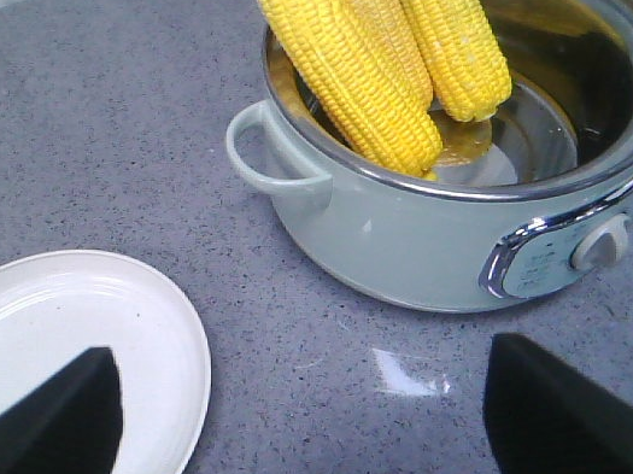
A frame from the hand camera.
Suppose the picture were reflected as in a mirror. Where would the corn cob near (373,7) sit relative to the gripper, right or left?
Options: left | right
left
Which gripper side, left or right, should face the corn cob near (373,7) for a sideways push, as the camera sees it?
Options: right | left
right
